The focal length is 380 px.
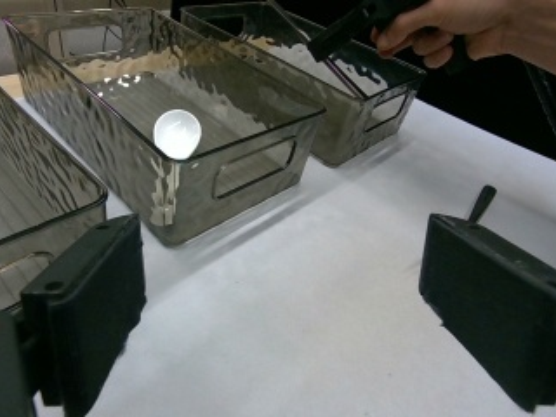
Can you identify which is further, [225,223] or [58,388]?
[225,223]

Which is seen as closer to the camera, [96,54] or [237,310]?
[237,310]

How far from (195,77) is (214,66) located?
37 mm

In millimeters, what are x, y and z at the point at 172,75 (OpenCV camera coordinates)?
(-123, -155, 431)

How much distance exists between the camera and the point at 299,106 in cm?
32.7

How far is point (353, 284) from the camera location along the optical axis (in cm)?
27.7

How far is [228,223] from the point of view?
0.964 ft

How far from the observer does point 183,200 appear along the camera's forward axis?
0.237 metres

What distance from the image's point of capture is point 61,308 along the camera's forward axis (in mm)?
59

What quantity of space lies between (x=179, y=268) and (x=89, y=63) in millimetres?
285

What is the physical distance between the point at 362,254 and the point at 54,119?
0.289 meters

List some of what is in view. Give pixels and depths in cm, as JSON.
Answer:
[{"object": "spoon", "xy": [179, 132], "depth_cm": 33.9}]

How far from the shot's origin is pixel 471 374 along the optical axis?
24.3 centimetres

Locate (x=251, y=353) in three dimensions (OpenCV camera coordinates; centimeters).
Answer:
(-1.6, 8.5, 21.9)

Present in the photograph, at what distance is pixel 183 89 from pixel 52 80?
0.158 metres

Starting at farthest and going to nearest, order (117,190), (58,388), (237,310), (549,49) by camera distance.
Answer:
(549,49) → (117,190) → (237,310) → (58,388)

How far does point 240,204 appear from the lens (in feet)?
0.968

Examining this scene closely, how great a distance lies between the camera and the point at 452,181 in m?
0.420
